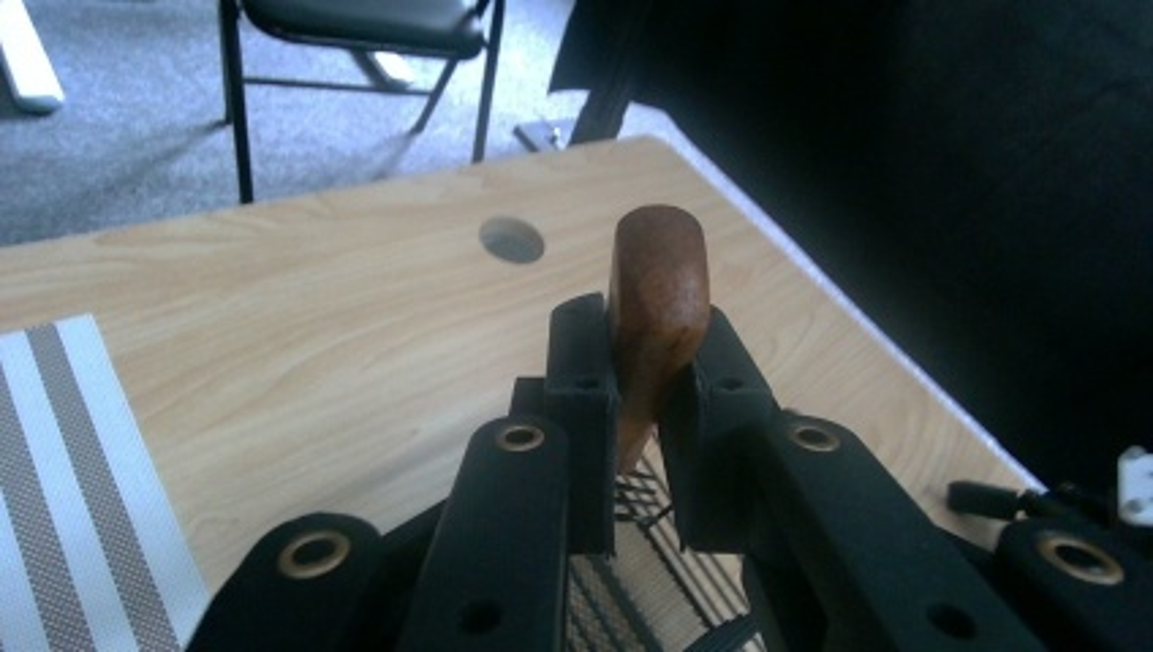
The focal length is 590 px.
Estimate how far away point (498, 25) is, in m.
1.033
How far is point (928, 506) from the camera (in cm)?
40.5
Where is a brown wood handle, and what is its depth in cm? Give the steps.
Pixel: (659, 292)
Edge pixels: (613, 339), (702, 339)
Size in the image = 702 - 613 = 89 px
Actual size ≈ 1.3 cm
Distance from the camera = focal length × actual size / size in the image = 590 × 1.3 / 89 = 8.6 cm
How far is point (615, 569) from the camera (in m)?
0.300
